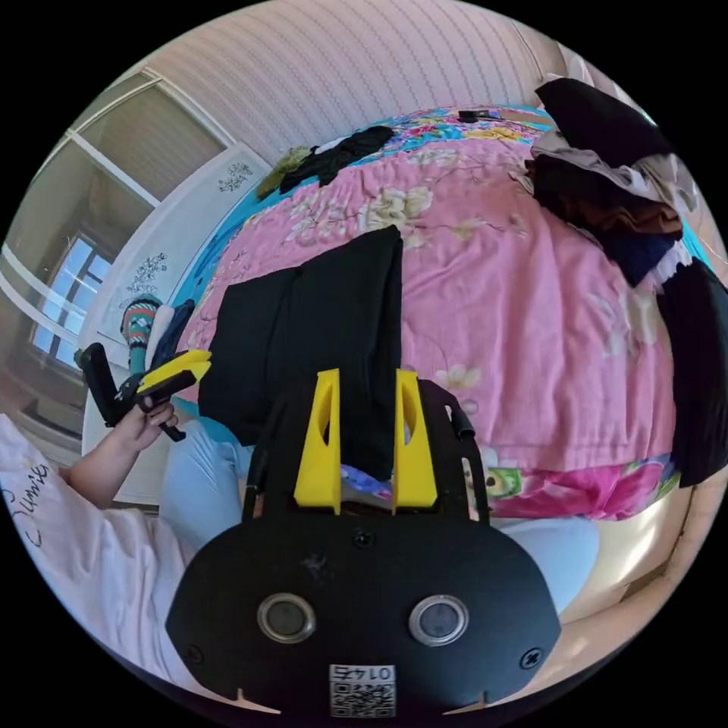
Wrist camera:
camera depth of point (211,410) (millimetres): 362
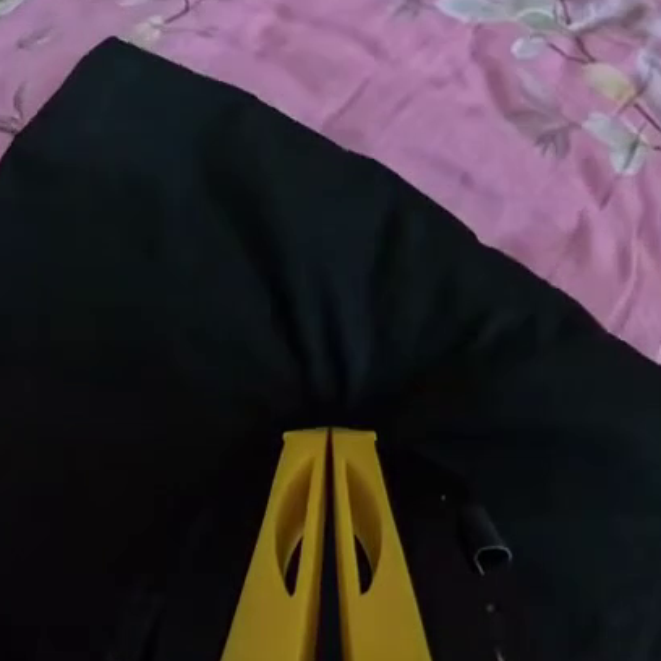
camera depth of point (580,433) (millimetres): 129
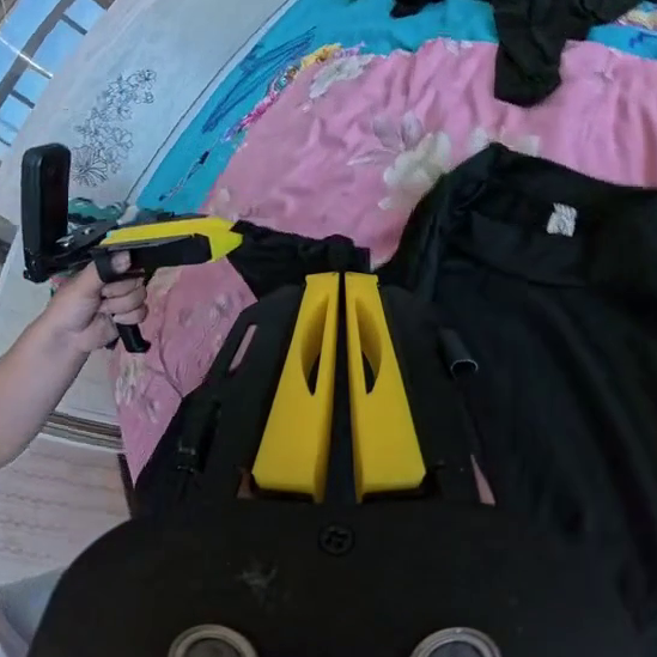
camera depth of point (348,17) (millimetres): 542
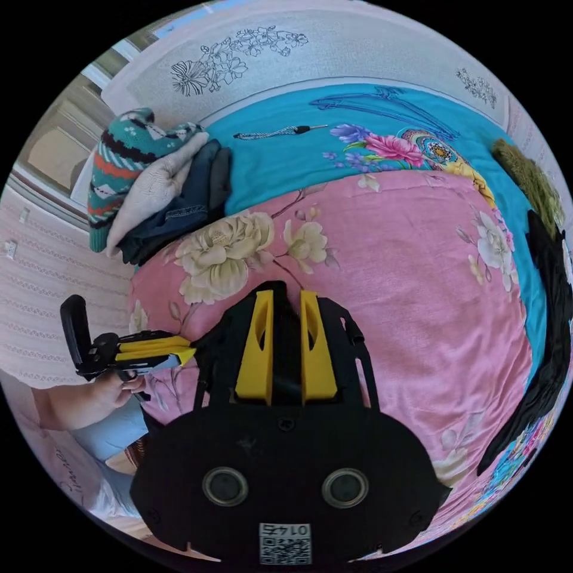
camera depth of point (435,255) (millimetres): 146
